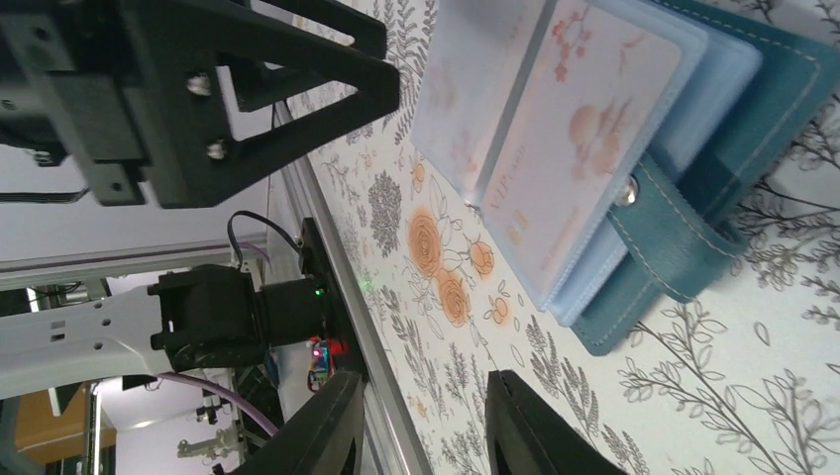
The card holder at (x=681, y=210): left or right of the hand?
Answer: right
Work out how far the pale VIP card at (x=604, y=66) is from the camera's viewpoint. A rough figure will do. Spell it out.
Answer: one hundred nineteen millimetres
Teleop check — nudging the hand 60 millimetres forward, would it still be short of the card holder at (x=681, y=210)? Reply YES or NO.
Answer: NO
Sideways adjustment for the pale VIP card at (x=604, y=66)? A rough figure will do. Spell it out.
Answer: right forty-eight millimetres
